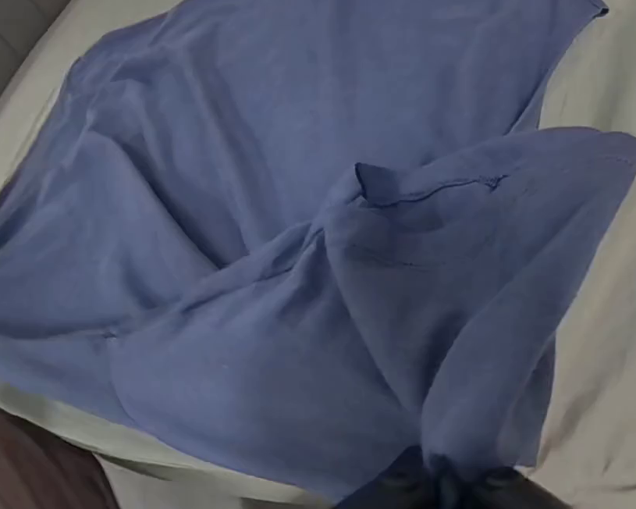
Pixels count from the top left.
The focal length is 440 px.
- the spot at pixel <87, 76> observed depth: 0.500 meters
- more distant of the spot at pixel <622, 190> / the spot at pixel <277, 106>: The spot at pixel <277, 106>
- measured distance the spot at pixel <87, 252> to the spot at pixel <449, 16>: 0.309 meters
- range to the spot at pixel <449, 16>: 0.257 meters
- the spot at pixel <314, 112> to the spot at pixel <118, 287> dist: 0.171 meters
- distance between the spot at pixel <622, 190> and the spot at pixel <277, 106>: 0.217 meters
- depth order the spot at pixel <87, 252> vs the spot at pixel <314, 112> - farther: The spot at pixel <87, 252>
